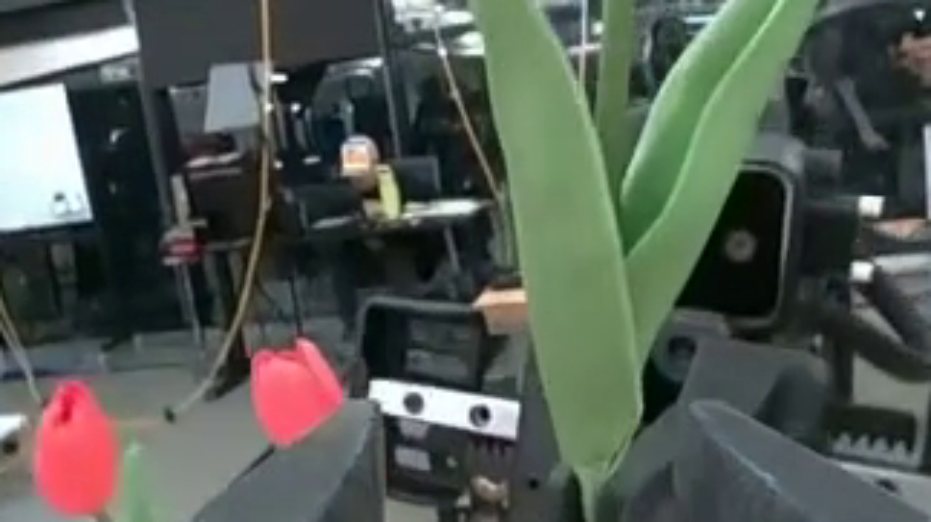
the flower seen at column 79, row 454 lateral side vs the fingertips - left
finger alignment to the broad green leaf seen at column 566, row 232 - 0.7 centimeters to the right / 1.6 centimeters up
the flower seen at column 79, row 454 distance along gripper axis - 20.8 centimeters
hand-cam up/down offset from the gripper axis to the flower seen at column 79, row 454 - 12.2 centimeters down
forward distance from fingertips along the gripper's pointing direction to the broad green leaf seen at column 566, row 232 - 3.4 centimeters
